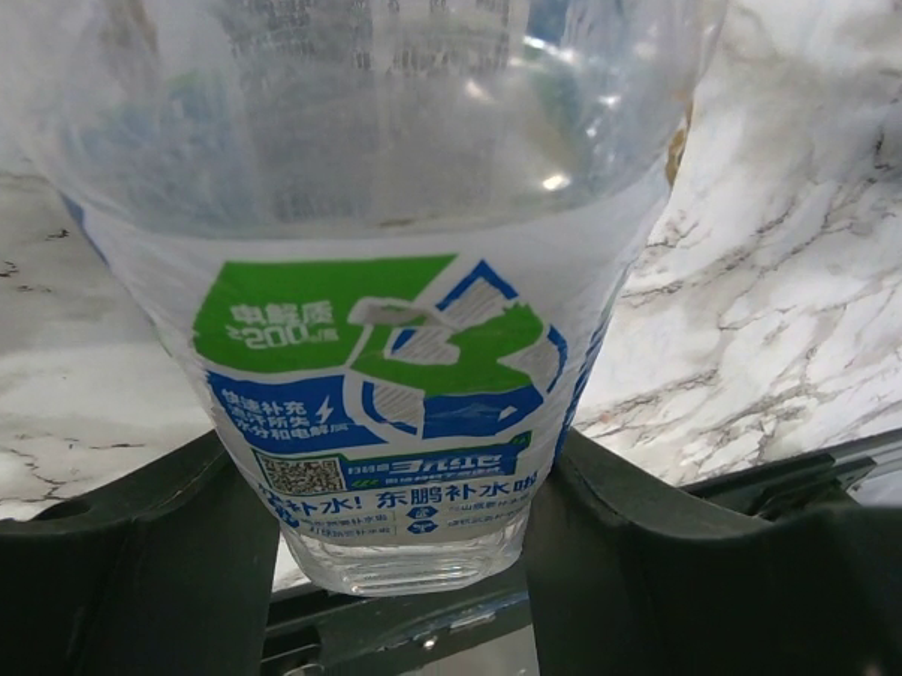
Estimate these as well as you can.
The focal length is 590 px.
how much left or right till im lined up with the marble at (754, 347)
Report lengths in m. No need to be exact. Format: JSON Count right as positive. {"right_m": 0.18}
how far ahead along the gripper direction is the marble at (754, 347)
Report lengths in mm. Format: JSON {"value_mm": 107}
